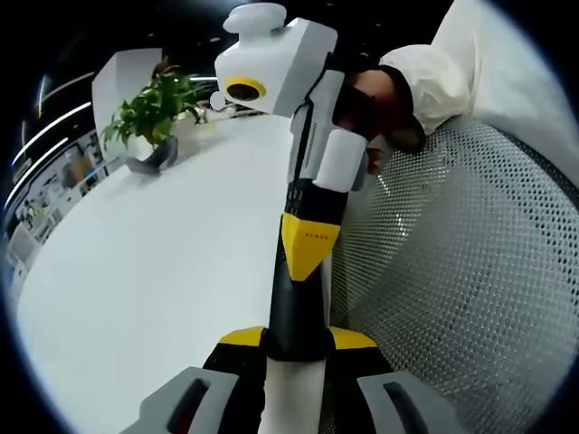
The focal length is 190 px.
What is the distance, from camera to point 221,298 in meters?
0.14

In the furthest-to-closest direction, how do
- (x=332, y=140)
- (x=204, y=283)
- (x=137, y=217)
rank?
(x=137, y=217) → (x=204, y=283) → (x=332, y=140)

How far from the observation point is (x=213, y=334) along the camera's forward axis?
11.9 cm

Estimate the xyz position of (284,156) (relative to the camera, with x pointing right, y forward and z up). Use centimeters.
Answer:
(-3.1, 38.8, 16.0)

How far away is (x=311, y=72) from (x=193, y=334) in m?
0.19

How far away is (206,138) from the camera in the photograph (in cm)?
62.2

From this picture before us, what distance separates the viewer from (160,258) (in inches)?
6.96

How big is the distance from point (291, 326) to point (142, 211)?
1.094ft

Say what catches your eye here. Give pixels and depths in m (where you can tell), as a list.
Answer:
- potted plant [154,109]
- broad white bench [154,263]: 0.170 m

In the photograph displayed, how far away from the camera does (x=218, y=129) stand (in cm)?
81.8

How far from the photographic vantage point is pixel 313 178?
0.301 feet

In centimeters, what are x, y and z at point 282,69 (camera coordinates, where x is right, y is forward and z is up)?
(-0.9, 7.6, 8.9)

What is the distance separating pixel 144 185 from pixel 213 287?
0.41m

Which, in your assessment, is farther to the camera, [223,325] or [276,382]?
[223,325]

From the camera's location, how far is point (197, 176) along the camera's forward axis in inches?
13.55

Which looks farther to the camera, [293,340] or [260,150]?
[260,150]

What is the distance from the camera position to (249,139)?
0.55 metres

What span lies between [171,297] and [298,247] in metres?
0.13
